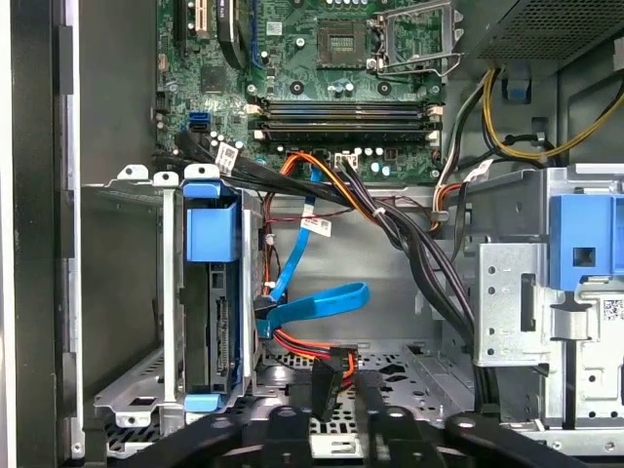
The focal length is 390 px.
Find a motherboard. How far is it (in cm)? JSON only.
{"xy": [341, 58], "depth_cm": 32.7}
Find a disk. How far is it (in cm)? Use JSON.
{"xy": [217, 331], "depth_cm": 19.7}
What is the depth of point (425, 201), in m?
0.337
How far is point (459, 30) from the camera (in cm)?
30.2
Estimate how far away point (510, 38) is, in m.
0.271
